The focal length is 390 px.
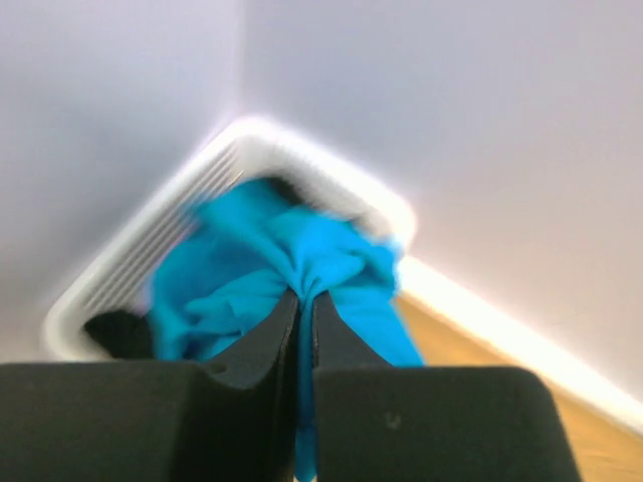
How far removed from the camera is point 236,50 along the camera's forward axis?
432 millimetres

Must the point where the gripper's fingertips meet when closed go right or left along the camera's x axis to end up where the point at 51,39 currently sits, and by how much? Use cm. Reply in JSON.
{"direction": "left", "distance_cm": 16.8}

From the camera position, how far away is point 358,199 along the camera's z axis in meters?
0.520

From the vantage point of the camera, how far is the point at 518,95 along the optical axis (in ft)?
1.050

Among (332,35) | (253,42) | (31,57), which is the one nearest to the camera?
(31,57)

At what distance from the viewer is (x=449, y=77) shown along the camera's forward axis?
1.105 ft

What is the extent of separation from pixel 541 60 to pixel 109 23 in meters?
0.318

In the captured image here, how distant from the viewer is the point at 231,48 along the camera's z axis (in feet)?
1.395

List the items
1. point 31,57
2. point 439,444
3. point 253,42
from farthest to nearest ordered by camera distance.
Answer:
point 253,42, point 31,57, point 439,444

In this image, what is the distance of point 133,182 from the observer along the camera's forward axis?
0.404 metres

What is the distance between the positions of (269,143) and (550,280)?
1.270 ft

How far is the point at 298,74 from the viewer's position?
16.25 inches

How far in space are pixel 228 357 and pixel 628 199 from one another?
39.5 cm

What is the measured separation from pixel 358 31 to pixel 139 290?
14.54 inches

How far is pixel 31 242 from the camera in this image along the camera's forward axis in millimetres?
320

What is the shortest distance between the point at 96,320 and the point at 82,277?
1.97 inches

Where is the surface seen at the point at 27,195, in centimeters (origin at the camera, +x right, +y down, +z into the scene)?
(-22.4, -3.9, 29.3)

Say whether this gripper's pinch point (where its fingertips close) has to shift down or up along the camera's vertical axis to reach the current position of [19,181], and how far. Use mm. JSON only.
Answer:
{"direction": "up", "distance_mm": 63}

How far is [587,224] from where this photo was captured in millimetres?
381

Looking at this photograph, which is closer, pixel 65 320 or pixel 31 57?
pixel 31 57

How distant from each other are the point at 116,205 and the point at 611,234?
1.614 ft

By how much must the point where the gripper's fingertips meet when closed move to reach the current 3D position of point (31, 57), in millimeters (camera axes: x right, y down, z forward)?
(-176, -134, 93)

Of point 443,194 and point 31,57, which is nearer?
point 31,57

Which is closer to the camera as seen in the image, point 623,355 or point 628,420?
point 623,355

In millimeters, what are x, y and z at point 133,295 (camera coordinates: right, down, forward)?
(-225, 58, 460)

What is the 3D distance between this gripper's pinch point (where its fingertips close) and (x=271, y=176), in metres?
0.415

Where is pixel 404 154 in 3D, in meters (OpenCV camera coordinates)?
(0.086, -0.100, 0.425)
